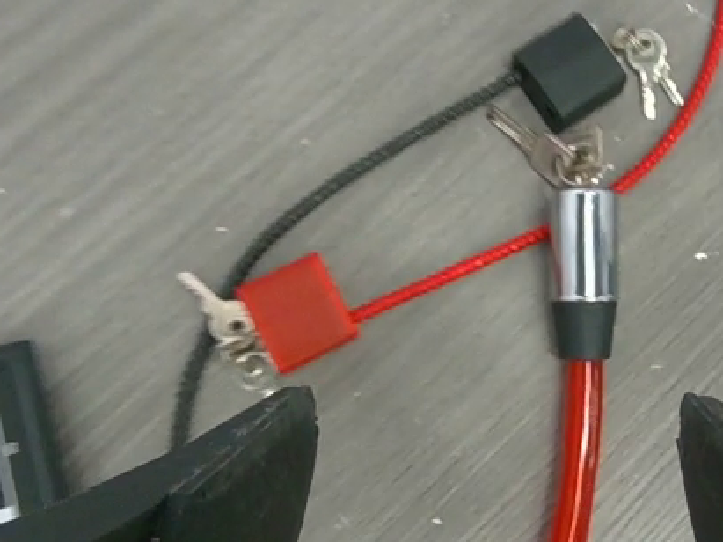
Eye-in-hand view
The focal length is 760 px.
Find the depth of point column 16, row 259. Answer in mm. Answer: 294
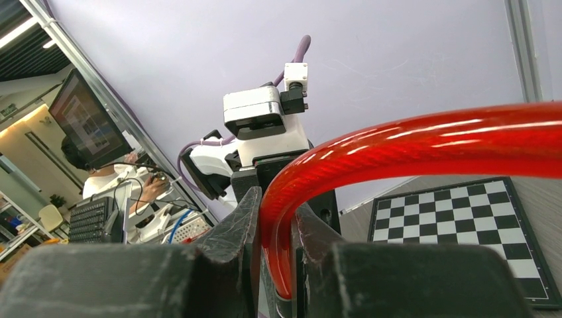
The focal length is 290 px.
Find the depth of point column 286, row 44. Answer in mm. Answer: 734
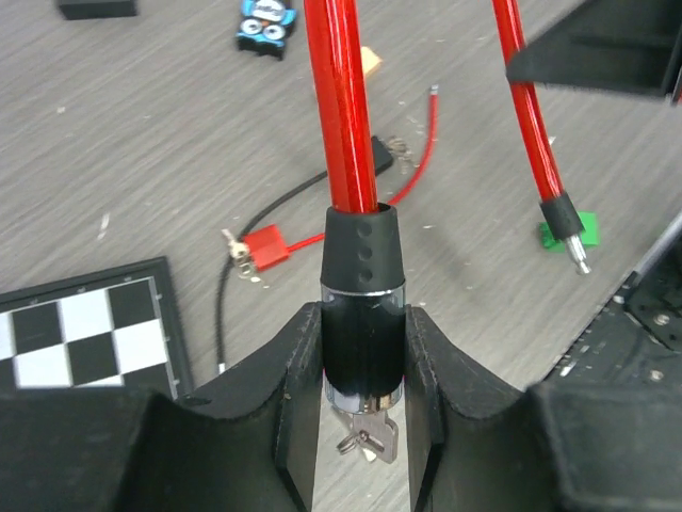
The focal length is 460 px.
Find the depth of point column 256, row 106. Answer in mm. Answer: 462
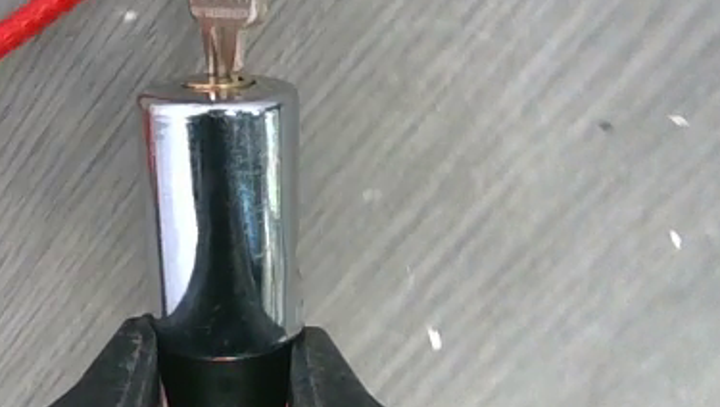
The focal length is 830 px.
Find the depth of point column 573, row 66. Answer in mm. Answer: 157
